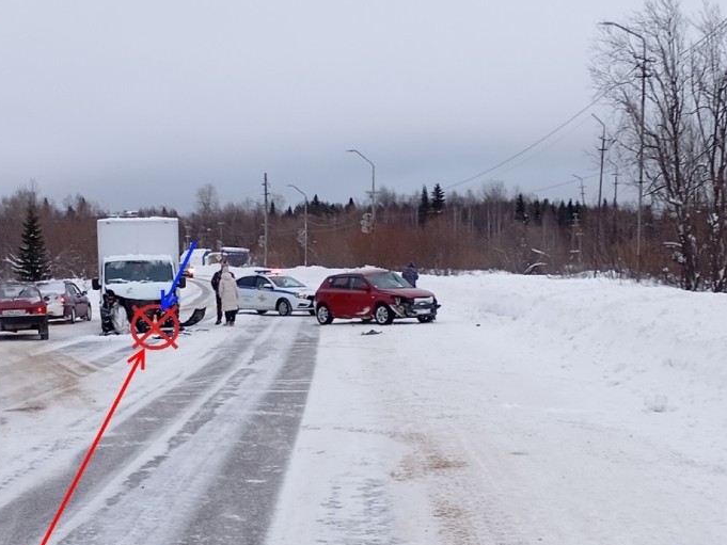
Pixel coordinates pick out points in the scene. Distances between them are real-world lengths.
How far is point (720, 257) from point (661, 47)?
7822 mm

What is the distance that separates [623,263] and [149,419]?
103 ft

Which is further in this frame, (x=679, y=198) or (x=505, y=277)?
(x=505, y=277)

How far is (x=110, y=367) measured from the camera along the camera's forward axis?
18996 millimetres

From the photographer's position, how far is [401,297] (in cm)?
3063

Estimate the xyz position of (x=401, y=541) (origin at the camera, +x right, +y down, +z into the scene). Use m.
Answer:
(0.26, 1.82, 6.90)

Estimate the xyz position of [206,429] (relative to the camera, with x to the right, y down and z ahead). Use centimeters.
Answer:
(-181, 181, 1157)

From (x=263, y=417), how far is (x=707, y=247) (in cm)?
2515

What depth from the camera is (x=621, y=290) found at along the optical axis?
27123mm

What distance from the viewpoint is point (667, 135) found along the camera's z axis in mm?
35887

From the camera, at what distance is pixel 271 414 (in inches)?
505

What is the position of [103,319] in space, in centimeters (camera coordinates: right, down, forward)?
(-737, 133, 2819)

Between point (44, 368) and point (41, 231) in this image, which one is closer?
point (44, 368)

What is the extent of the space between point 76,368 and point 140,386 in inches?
150

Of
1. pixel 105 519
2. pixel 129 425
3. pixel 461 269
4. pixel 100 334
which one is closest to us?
pixel 105 519

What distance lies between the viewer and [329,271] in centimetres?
7190

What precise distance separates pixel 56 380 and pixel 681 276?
24.9m

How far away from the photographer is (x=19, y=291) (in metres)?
29.7

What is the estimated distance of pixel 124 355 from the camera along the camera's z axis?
2152 centimetres

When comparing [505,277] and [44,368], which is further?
[505,277]

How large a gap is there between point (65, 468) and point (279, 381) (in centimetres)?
741

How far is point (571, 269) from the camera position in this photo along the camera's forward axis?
6037 cm

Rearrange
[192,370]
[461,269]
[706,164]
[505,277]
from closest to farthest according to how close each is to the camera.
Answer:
[192,370]
[706,164]
[505,277]
[461,269]
